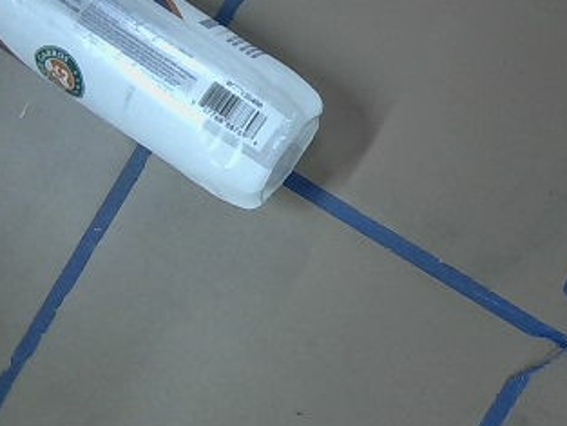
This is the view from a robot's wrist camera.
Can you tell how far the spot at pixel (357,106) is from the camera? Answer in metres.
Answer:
about 0.461 m
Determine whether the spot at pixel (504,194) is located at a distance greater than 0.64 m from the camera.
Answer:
nope
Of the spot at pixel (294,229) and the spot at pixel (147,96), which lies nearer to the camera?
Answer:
the spot at pixel (147,96)
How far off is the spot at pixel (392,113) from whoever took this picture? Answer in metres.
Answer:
about 0.457 m
